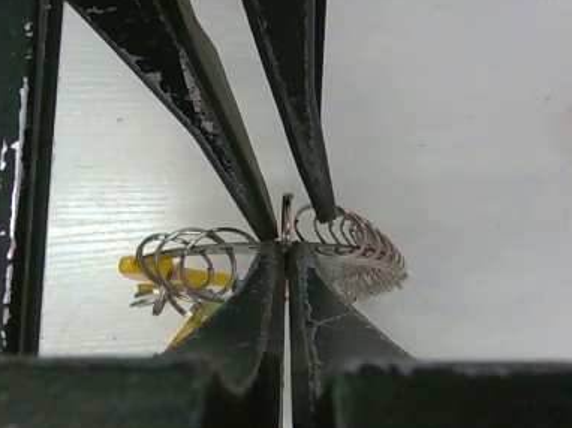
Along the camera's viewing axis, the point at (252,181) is 14.5 cm out.
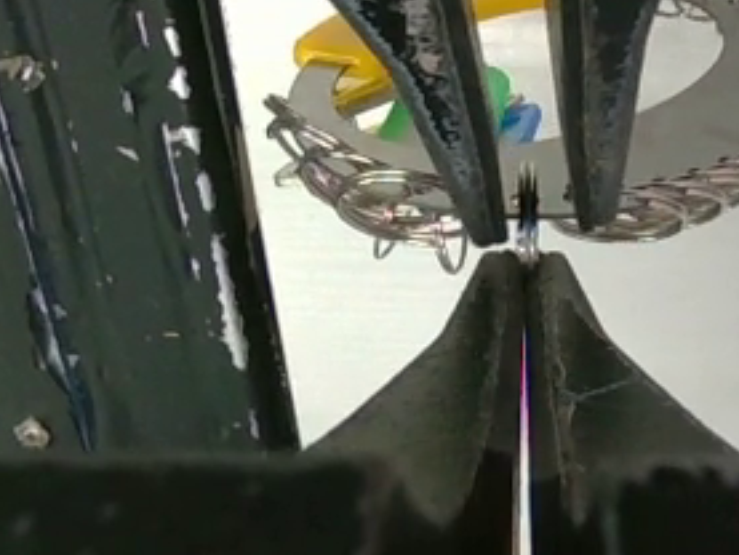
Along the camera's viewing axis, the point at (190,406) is 35.6 cm out.
